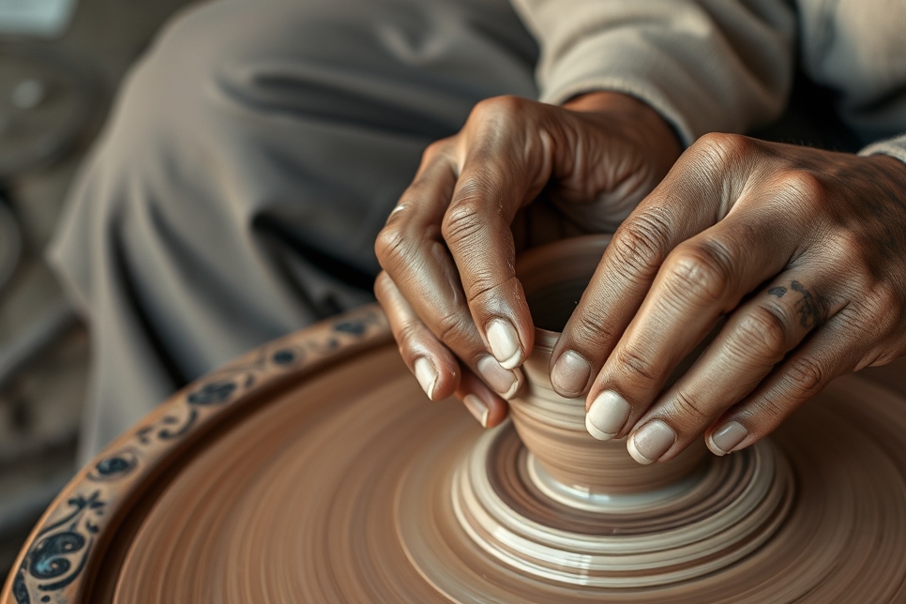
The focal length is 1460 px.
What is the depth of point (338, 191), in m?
0.726
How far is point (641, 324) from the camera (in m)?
0.456
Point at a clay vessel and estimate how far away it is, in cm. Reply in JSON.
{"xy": [564, 414], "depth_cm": 49.3}
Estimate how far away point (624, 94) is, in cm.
62.8
